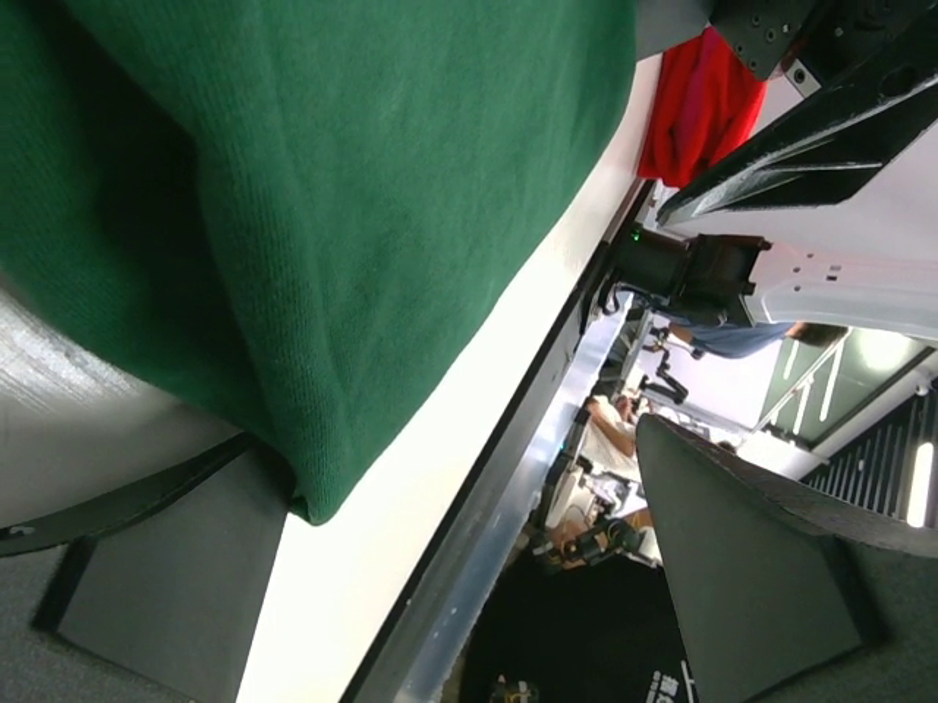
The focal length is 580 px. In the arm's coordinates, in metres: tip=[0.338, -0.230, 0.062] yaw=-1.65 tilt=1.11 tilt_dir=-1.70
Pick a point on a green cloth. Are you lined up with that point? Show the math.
Green cloth: pixel (279, 204)
Spot straight below the gripper: (384, 391)
Error right in the picture ≈ -0.016 m
Error up in the picture ≈ 0.075 m
Picture right, in the arm's axes = (cos(yaw), sin(yaw)) = (cos(-1.65), sin(-1.65)) = (-0.079, -0.997)
Picture up, in the arm's axes = (-sin(yaw), cos(yaw)) = (0.997, -0.079)
Move = error right × picture right + error up × picture up = -0.016 × (-0.079, -0.997) + 0.075 × (0.997, -0.079) = (0.076, 0.010) m
New position = tip + move = (0.338, -0.230) + (0.076, 0.010) = (0.414, -0.220) m
Distance to move = √(0.076² + 0.010²) = 0.077 m
Lined up (within 0.02 m)? 0.077 ≥ 0.02, so no
